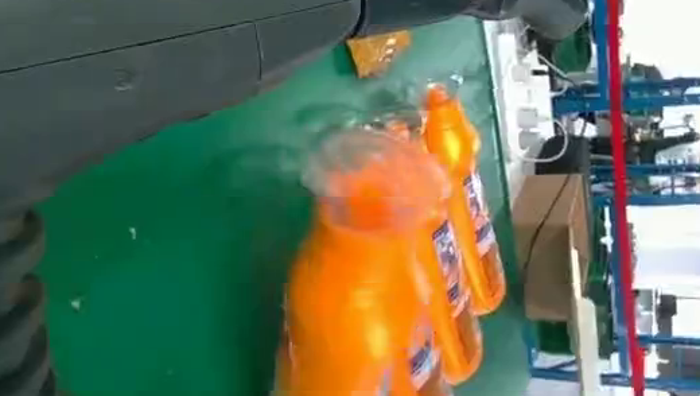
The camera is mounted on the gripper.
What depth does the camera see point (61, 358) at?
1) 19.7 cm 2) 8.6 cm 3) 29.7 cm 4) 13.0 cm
3
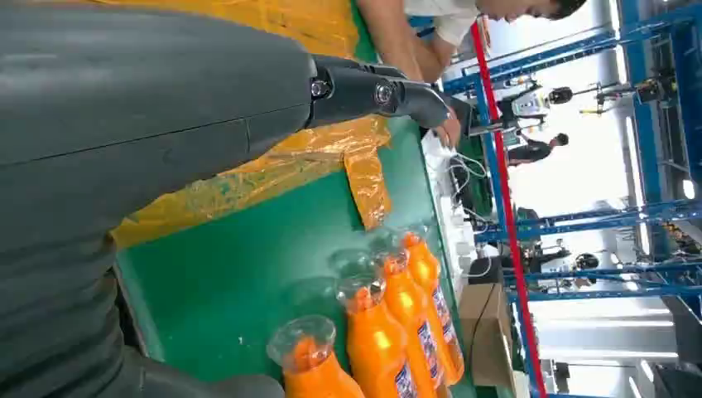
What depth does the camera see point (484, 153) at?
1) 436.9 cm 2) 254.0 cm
2
